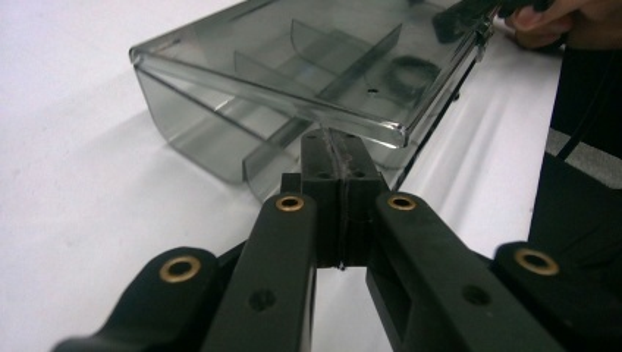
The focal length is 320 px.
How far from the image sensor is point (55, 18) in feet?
0.755

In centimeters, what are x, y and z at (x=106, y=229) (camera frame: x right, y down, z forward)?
(-8.7, 2.3, 13.4)

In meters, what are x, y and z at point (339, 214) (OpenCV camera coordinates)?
(0.008, 0.011, 0.088)

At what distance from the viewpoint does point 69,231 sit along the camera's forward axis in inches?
5.18

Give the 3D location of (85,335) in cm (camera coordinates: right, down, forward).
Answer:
(-7.7, 5.4, 10.8)

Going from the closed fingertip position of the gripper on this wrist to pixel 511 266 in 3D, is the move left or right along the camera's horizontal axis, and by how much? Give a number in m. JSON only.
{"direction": "right", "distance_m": 0.033}

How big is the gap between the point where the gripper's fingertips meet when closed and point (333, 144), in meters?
0.007

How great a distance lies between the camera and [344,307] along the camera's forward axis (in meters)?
0.134

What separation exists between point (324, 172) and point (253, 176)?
0.065 meters

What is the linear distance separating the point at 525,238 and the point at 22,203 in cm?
24.1

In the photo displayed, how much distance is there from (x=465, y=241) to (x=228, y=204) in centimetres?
12.0

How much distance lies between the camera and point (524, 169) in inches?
8.01

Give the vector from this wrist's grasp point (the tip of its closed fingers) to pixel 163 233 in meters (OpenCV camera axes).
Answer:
(-0.069, 0.030, 0.030)

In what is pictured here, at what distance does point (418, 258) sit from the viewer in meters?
0.060

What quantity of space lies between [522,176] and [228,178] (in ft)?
0.587

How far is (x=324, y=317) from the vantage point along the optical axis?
0.130 m

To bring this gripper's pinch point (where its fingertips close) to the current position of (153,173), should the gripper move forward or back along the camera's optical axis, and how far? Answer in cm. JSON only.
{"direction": "forward", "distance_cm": 4.9}

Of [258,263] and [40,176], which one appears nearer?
[258,263]

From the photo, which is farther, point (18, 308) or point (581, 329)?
point (18, 308)

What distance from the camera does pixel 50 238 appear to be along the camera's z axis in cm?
12.8

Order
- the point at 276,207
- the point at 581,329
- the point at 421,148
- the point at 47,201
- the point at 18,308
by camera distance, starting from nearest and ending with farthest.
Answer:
1. the point at 581,329
2. the point at 276,207
3. the point at 18,308
4. the point at 47,201
5. the point at 421,148

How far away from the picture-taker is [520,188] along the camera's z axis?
0.192 m

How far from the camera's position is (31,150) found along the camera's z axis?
0.505 ft

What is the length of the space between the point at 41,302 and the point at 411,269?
5.13 inches

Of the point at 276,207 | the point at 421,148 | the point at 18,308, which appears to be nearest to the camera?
the point at 276,207

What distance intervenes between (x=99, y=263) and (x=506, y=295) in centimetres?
13.8
